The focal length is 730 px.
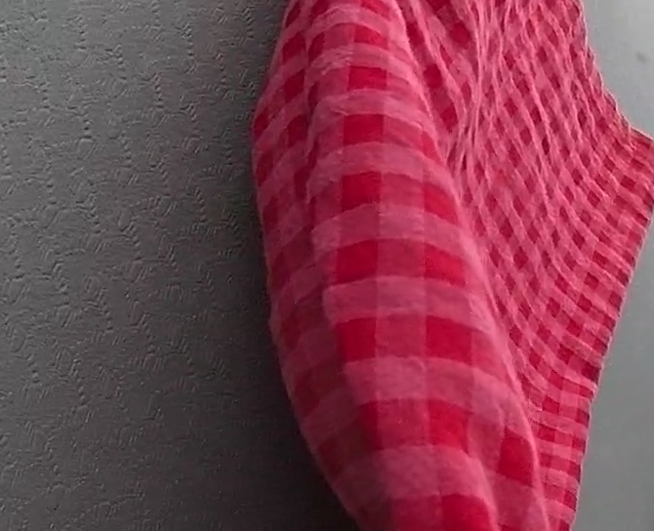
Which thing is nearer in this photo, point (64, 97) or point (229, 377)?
point (64, 97)

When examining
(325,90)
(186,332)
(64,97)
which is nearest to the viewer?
(325,90)

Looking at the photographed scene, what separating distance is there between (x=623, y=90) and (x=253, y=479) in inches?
13.81

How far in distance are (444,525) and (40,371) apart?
4.07 inches

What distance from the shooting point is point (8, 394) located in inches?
6.11

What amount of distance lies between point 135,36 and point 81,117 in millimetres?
28

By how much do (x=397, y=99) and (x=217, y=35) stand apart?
84 millimetres

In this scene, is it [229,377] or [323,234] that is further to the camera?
[229,377]

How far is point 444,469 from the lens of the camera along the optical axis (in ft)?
0.37

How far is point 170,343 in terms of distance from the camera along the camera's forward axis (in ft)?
0.62

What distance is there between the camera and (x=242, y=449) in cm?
20.2

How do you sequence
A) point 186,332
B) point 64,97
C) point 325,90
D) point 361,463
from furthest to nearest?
point 186,332
point 64,97
point 325,90
point 361,463

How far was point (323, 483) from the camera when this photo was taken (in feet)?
0.73

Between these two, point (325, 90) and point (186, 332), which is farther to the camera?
point (186, 332)

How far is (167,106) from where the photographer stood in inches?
7.65

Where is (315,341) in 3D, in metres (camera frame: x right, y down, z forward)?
(-0.002, 0.014, 0.132)

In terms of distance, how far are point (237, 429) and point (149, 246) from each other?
5.7 centimetres

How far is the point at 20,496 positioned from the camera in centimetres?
15.3

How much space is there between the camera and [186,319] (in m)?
0.19

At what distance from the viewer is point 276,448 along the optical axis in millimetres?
211

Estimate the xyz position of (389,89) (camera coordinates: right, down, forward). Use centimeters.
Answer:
(1.2, -3.6, 14.7)

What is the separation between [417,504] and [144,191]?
0.376ft

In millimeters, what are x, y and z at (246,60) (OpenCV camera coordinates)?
(-26, -63, 215)
